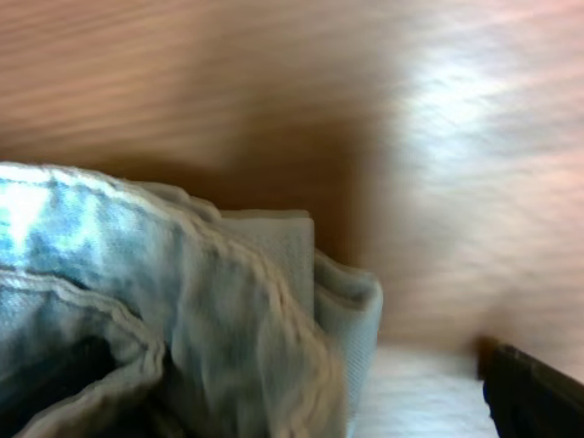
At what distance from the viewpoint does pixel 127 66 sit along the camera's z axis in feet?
0.312

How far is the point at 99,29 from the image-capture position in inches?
3.72

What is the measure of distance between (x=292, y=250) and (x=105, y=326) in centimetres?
4.8

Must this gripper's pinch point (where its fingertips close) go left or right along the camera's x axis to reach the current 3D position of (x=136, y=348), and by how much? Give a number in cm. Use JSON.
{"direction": "left", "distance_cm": 3.7}

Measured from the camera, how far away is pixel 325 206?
0.310ft

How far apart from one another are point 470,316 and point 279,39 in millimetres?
79

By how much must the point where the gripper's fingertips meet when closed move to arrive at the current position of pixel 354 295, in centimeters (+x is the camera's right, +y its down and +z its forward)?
(1.4, -1.6, 0.1)

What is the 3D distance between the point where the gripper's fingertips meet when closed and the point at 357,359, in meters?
0.015

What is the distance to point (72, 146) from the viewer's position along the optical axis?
3.98 inches

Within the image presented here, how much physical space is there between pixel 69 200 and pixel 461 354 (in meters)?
0.102

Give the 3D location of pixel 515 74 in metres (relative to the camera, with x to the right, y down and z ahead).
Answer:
(0.048, -0.031, 0.083)

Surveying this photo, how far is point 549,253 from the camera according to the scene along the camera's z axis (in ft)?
0.292

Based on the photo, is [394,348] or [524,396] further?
[394,348]

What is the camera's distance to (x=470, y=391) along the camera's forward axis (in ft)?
0.323

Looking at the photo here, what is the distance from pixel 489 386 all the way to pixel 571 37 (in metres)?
0.080

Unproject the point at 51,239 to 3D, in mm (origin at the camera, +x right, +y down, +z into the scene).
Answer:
(-58, 5, 96)

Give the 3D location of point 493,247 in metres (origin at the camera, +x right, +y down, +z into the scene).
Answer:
(0.047, 0.007, 0.091)

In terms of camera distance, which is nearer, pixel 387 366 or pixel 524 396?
pixel 524 396

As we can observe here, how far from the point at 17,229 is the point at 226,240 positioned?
53 millimetres

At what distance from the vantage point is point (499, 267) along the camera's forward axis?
0.300ft

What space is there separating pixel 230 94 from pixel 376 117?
0.112 ft

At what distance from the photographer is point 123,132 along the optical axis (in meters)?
0.098

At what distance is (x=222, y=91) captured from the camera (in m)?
0.093
